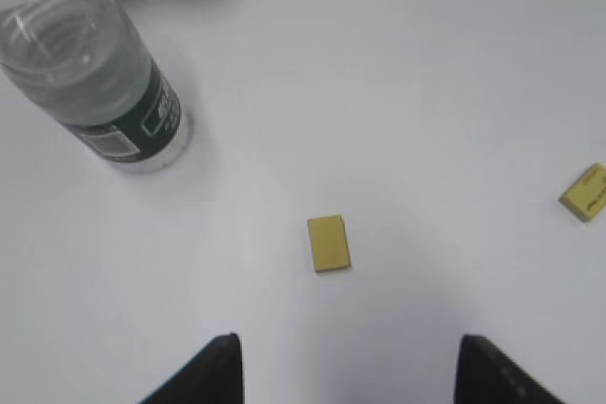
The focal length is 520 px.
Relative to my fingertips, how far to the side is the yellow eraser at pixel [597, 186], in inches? right 6.1
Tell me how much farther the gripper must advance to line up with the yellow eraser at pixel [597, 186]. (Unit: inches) 8.1
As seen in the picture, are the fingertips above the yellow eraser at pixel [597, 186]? no
